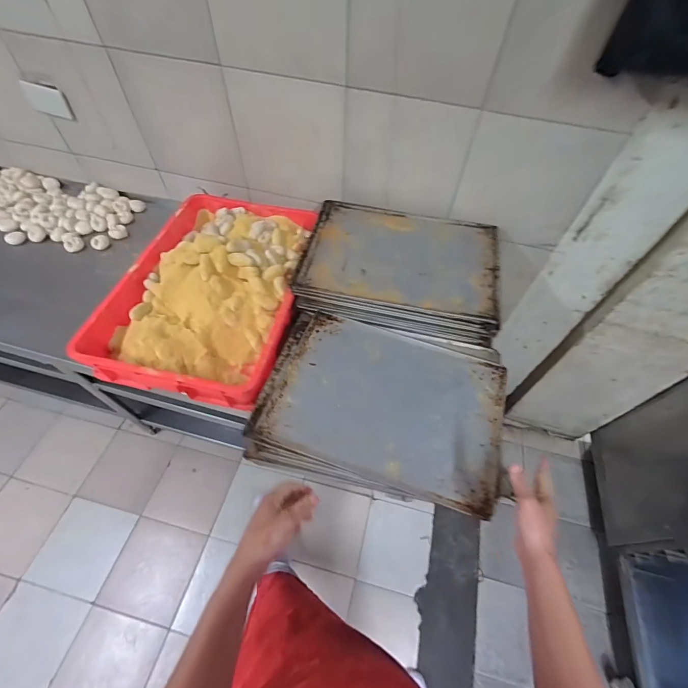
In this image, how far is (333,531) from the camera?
1350 millimetres

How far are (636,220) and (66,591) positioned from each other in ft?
6.96

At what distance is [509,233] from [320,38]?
630 millimetres

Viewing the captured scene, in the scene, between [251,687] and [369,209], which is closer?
[251,687]

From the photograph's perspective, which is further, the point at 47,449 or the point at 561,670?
the point at 47,449

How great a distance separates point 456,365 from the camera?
74.8 centimetres

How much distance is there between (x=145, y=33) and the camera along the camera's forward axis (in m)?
0.79

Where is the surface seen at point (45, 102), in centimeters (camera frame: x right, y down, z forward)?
(-83.4, -67.2, 99.9)

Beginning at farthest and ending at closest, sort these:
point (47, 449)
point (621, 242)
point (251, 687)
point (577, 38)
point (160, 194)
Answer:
point (47, 449)
point (160, 194)
point (621, 242)
point (577, 38)
point (251, 687)

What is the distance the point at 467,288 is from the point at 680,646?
143.9 centimetres

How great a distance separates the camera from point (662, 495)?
3.373 feet

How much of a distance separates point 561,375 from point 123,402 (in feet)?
5.64

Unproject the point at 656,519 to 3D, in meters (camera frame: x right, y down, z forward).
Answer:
(0.993, 0.559, 1.050)

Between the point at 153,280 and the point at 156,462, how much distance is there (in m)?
0.97

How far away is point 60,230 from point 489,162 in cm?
123.3

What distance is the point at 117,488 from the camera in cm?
145.7

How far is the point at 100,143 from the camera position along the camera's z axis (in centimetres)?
106.3

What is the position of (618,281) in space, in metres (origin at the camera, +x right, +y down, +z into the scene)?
(0.754, -0.168, 0.927)

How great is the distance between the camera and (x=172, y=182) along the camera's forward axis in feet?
3.64

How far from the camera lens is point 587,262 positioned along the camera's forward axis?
2.994 ft

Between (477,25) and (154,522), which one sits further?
(154,522)

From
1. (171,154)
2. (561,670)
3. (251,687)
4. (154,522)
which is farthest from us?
(154,522)

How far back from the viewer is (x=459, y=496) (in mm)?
589
